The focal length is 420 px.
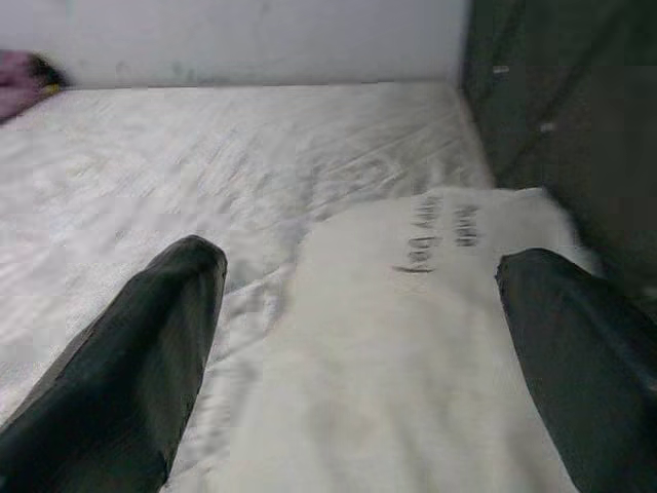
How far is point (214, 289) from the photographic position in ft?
0.306

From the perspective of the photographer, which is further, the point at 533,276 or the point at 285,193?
the point at 285,193

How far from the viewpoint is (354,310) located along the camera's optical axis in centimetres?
34.5

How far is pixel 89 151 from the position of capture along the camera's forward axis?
3.221ft

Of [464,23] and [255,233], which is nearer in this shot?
[255,233]

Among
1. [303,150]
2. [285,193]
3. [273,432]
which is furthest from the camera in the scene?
[303,150]

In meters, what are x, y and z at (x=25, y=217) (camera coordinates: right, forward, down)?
(-0.578, 0.782, -0.049)

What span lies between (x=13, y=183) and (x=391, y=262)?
906mm

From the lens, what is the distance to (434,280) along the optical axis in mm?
344

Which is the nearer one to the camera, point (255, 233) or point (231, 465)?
point (231, 465)

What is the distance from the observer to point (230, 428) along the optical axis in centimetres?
44.4

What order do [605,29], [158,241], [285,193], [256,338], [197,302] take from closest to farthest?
1. [197,302]
2. [605,29]
3. [256,338]
4. [158,241]
5. [285,193]

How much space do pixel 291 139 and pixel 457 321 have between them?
2.420ft

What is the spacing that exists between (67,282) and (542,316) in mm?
708

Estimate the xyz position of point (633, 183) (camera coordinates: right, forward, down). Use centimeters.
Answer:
(24.1, 33.1, -4.7)

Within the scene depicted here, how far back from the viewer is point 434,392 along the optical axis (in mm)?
267

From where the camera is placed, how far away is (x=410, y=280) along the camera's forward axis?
13.80 inches

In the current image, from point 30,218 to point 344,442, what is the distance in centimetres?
79.4

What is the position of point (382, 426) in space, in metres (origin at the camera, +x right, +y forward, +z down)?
(0.032, 0.259, 0.115)

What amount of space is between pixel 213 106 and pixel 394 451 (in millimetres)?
1091

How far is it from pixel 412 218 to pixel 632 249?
0.190 m

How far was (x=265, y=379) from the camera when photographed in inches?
13.56

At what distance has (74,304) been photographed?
23.49 inches
